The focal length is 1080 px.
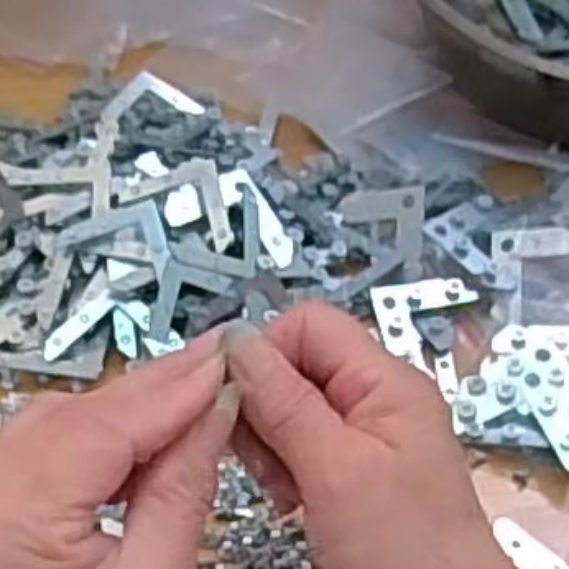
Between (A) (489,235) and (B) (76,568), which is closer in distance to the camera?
(B) (76,568)

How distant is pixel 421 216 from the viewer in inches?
18.49

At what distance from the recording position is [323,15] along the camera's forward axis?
1.964 ft

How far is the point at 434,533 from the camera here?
27.1 cm

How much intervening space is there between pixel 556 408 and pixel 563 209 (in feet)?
0.330

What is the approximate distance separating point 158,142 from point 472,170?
0.461 feet

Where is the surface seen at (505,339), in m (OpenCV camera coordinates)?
(0.089, 0.022, 0.431)

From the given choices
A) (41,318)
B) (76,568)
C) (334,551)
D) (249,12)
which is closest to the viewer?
(76,568)

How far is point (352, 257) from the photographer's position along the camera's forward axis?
47.4 centimetres

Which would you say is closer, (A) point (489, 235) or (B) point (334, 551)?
(B) point (334, 551)

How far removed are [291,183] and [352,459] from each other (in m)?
0.232

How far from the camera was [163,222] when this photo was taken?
0.441 meters

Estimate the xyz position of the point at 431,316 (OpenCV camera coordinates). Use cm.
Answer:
(6.2, 1.4, 45.1)

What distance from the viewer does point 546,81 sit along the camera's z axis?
1.639 feet

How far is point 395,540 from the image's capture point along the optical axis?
0.271m

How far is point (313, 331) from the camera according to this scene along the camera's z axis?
12.01 inches

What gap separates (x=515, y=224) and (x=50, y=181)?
0.199 meters

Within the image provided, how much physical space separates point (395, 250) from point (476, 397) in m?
0.085

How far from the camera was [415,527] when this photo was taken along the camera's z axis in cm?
27.1

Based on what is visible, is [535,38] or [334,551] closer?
[334,551]

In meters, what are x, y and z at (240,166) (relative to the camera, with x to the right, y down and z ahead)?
(-0.018, -0.049, 0.474)

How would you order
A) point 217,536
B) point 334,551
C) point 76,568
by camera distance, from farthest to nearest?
point 217,536
point 334,551
point 76,568

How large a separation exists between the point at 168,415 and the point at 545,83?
0.302 metres
